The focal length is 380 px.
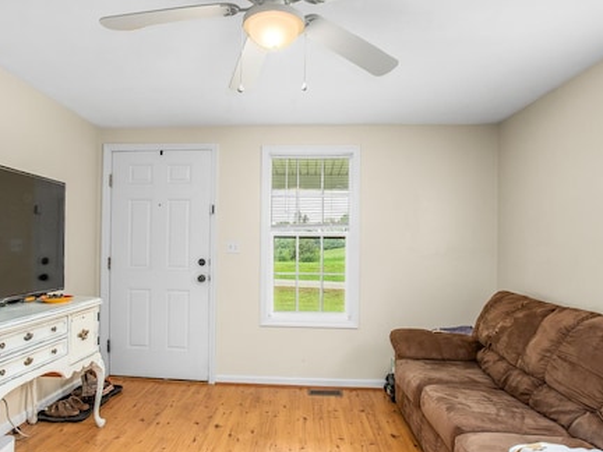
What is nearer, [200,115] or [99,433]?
[99,433]

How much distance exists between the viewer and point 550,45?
2328 mm

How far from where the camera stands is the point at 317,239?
3714mm

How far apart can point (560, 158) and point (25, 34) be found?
3.47 m

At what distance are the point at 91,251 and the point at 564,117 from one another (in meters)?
3.99

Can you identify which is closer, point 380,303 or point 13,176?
point 13,176

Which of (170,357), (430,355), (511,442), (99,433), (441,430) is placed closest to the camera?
(511,442)

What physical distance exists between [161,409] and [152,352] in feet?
2.50

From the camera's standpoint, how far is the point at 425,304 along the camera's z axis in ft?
11.8

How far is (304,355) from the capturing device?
355 cm

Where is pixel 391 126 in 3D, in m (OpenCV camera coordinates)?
(0.83, -0.92, 3.72)

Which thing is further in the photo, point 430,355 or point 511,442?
point 430,355

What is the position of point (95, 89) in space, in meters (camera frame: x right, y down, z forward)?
(-1.54, -1.00, 2.84)

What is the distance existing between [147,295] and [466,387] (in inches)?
110

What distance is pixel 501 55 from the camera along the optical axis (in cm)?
244

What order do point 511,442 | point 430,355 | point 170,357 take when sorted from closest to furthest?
point 511,442
point 430,355
point 170,357

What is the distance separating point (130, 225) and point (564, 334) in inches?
137

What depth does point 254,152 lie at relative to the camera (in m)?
3.68

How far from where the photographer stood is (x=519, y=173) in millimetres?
3353

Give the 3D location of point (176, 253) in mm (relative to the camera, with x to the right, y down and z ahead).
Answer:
(-1204, 269, 3597)

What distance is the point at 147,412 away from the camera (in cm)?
283

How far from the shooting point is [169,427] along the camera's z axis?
8.53 ft

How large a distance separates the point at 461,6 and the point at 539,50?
0.76 m
